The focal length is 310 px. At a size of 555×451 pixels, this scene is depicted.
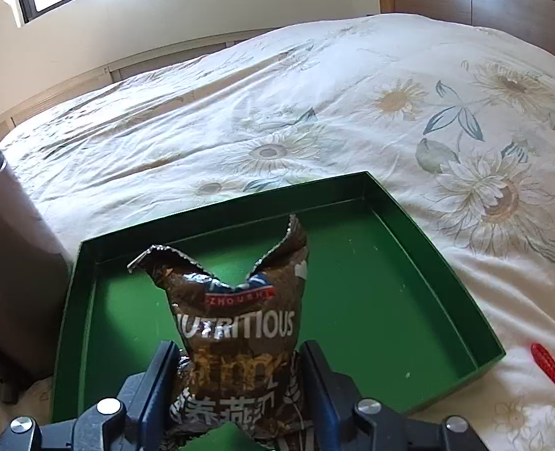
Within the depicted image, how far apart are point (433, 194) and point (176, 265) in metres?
0.285

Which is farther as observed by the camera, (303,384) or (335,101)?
(335,101)

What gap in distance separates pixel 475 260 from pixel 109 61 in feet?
6.733

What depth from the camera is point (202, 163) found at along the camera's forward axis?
16.49 inches

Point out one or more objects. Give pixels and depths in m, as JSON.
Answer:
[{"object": "green tray", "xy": [438, 282], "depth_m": 0.223}, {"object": "brown bag", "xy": [242, 348], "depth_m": 0.078}]

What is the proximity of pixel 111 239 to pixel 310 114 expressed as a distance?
1.141 ft

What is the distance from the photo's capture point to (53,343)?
193 millimetres

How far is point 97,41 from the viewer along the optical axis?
1.413 m

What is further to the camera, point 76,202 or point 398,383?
point 76,202

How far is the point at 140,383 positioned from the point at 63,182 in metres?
0.508

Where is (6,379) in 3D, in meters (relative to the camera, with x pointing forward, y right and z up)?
(0.159, -0.226, -0.122)

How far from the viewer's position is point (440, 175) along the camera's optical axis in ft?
0.975

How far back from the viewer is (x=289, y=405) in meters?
0.086

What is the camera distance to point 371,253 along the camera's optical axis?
269mm

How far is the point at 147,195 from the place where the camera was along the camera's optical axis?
36.0cm

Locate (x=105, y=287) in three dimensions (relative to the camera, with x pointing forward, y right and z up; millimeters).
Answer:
(255, -162, -56)

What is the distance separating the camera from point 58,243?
0.750 ft

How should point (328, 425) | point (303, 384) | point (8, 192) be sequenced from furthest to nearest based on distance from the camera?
point (8, 192) > point (303, 384) > point (328, 425)
